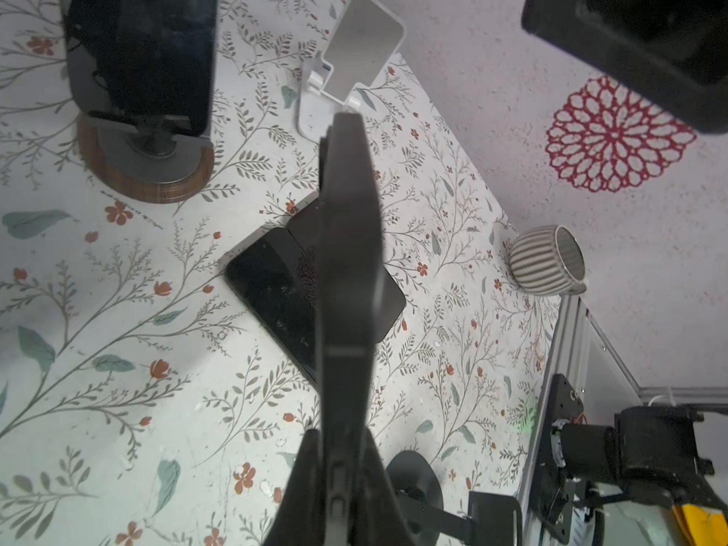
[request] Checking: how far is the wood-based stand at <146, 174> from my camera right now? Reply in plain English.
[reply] The wood-based stand at <146, 174> is at a depth of 0.220m.
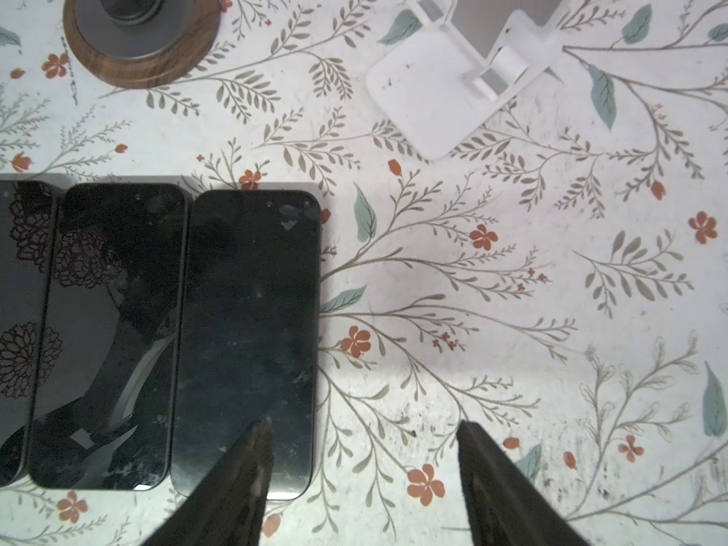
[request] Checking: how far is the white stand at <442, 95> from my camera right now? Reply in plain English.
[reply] The white stand at <442, 95> is at a depth of 0.175m.
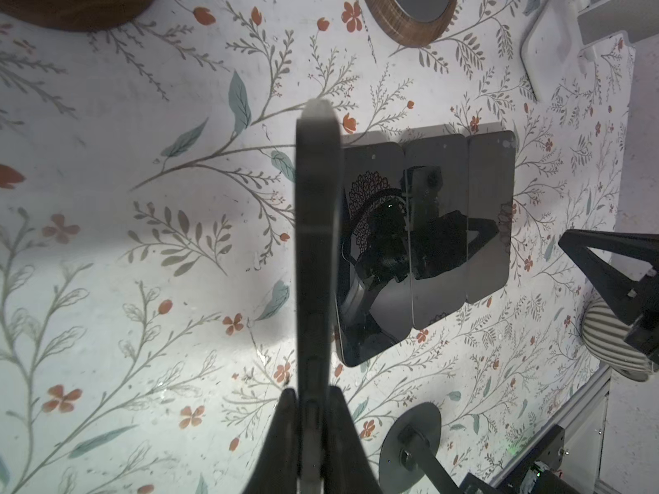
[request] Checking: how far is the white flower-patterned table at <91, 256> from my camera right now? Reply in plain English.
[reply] The white flower-patterned table at <91, 256> is at a depth of 0.123m.
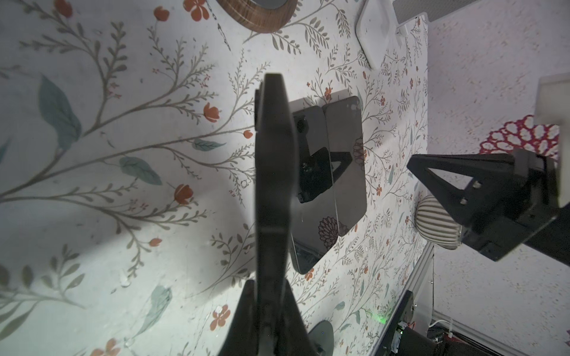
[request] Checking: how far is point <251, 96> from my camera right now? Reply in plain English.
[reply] Point <251, 96> is at a depth of 0.153m.
